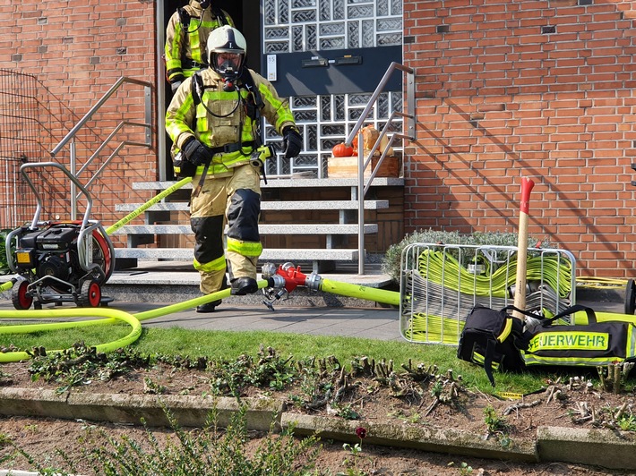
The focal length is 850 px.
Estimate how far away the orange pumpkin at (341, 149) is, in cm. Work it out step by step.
Edge pixels: (331, 150), (353, 150)
Physical span: about 23.9 cm
Span in pixels = 353 - 331 = 22 px
Distance from the camera = focal length * physical span / span in pixels = 850 * 23.9 / 22 = 923.4 cm
